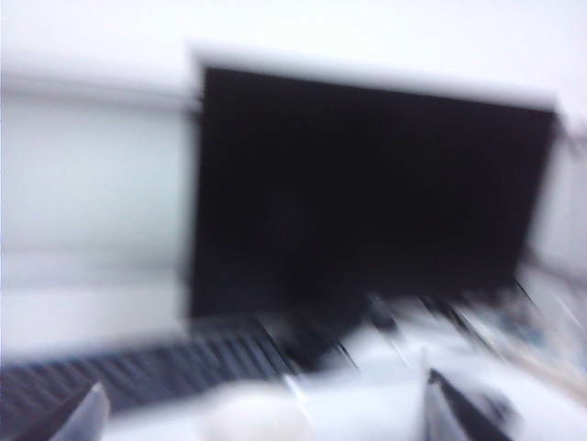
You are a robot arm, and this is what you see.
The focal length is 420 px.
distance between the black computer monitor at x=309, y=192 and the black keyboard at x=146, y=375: 11.2 in
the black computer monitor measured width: 10.7 in
